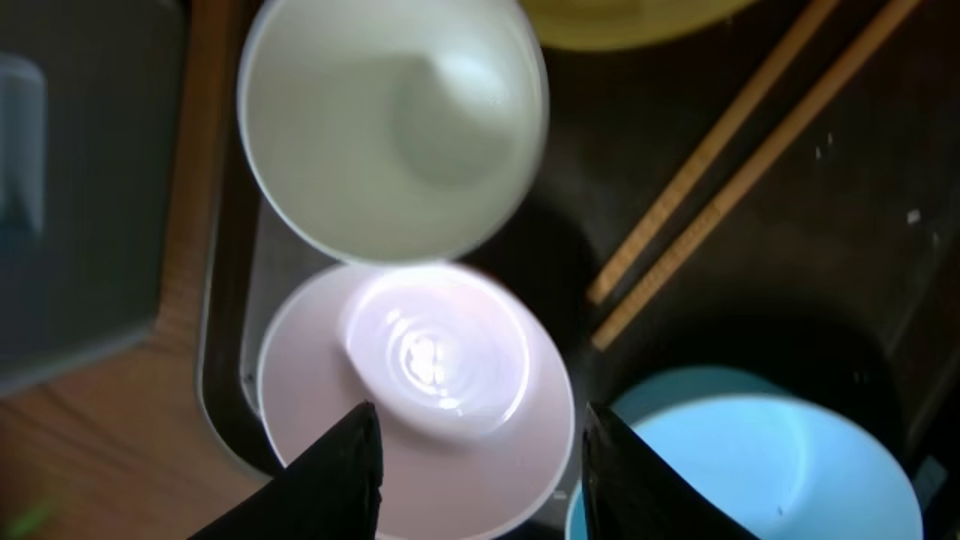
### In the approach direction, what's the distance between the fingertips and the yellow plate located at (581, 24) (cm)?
12.6 cm

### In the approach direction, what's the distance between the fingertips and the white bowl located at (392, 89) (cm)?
12.8 cm

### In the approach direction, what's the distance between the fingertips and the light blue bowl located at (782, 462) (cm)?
8.6 cm

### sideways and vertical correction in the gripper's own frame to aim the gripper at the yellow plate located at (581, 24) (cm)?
3.8 cm right and 7.8 cm up

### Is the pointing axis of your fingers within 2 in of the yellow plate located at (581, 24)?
nope

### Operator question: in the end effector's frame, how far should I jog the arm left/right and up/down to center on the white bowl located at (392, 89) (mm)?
33 mm left and 56 mm up

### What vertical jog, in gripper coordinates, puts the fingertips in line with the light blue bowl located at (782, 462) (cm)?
9.4 cm down

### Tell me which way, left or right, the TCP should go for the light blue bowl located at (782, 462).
right

